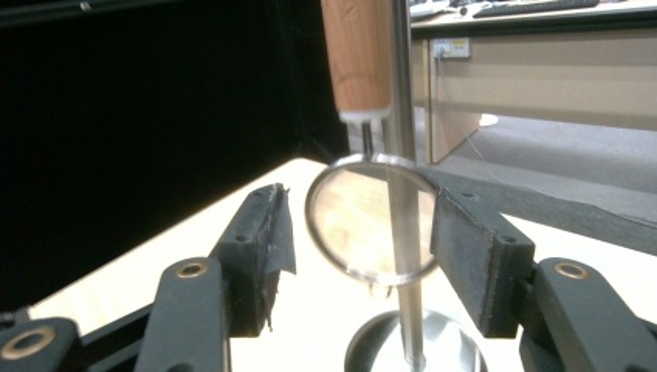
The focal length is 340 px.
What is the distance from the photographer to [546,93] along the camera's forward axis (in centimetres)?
136.6

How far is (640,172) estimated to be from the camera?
1.492 meters

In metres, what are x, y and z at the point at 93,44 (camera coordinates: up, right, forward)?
(0.435, -0.720, 1.028)

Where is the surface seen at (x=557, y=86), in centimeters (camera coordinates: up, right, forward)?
(39.7, 91.2, 133.0)

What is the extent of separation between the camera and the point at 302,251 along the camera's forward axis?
1.588 ft

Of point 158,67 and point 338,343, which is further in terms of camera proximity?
point 158,67

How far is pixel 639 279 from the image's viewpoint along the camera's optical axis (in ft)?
1.166

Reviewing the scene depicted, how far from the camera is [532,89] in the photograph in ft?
4.558

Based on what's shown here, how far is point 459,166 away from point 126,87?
1.559 metres

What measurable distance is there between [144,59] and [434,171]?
4.673 feet

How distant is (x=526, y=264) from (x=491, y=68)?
1.616 metres

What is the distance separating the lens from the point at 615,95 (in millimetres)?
1229

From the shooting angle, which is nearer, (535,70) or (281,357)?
(281,357)

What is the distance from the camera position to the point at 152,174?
1230 mm

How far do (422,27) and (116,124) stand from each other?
3.682 feet

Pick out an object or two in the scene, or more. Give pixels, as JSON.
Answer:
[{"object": "ring", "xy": [364, 222]}]

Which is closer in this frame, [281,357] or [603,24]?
[281,357]

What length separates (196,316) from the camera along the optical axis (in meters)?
0.056
